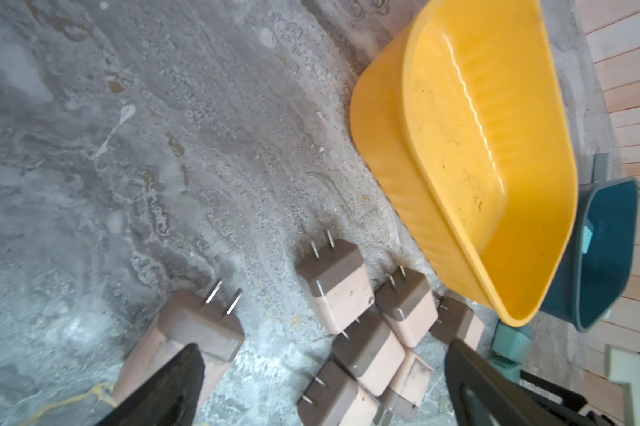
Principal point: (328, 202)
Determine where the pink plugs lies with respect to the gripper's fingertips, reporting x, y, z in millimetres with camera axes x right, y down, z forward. (10, -3, 60)
